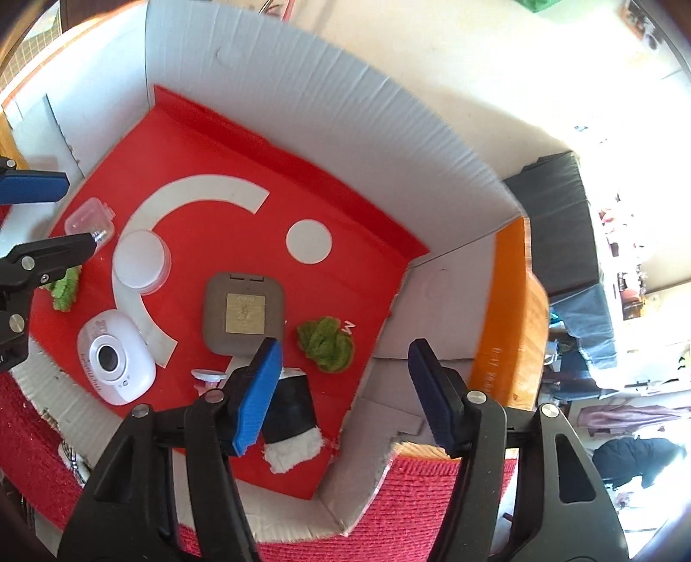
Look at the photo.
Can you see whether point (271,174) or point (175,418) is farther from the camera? Point (271,174)
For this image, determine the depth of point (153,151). 0.176 m
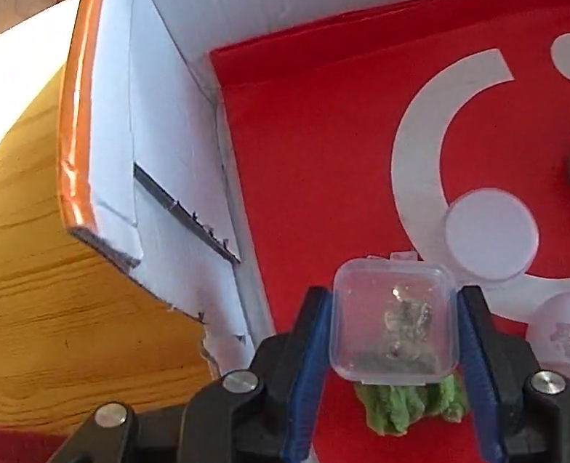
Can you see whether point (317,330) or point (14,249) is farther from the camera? Point (14,249)
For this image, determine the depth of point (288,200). 0.192 m
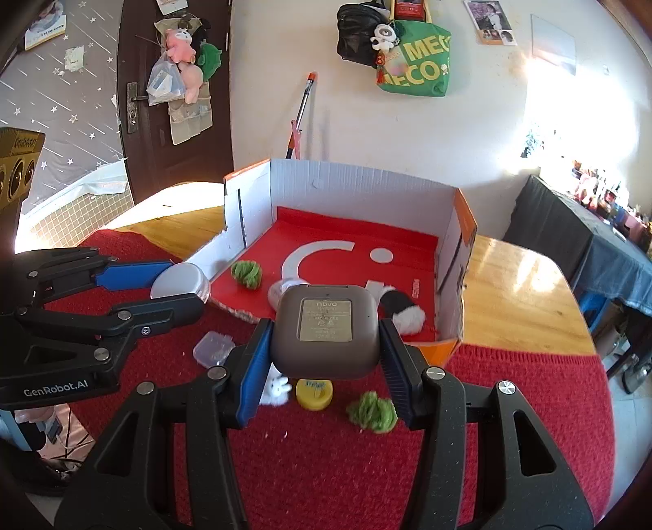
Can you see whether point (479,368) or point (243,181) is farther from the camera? Point (243,181)
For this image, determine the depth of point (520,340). 0.214 m
